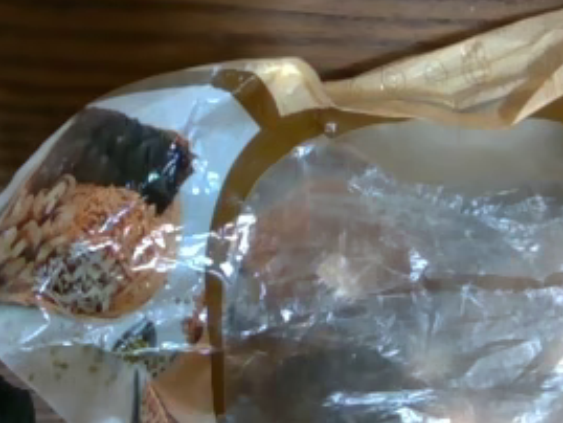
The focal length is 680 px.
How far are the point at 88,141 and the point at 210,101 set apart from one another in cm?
1.7

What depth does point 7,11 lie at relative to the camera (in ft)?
0.396

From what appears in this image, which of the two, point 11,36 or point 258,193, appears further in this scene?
point 11,36

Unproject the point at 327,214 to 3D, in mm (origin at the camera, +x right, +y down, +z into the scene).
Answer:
(7, 0, 104)

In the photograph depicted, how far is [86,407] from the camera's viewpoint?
118 millimetres

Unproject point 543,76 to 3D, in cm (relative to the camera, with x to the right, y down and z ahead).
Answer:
(4.9, -2.5, 12.3)

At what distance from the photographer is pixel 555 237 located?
0.110 m

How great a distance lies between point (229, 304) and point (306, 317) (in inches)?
0.51

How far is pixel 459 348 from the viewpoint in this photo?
0.118m

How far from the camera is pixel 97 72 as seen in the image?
0.416 ft

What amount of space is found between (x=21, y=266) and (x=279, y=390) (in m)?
0.047

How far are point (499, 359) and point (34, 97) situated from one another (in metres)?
0.097

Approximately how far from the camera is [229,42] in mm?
125

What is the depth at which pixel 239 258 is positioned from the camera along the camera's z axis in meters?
0.106

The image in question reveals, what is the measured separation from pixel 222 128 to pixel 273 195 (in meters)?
0.013

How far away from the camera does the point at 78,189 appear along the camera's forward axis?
98 millimetres

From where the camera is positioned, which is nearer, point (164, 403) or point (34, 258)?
point (34, 258)

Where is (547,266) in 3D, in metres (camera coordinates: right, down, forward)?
(0.045, 0.009, 0.113)

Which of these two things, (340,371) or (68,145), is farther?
(340,371)

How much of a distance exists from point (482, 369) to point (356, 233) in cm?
3.8

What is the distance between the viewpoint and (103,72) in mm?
127
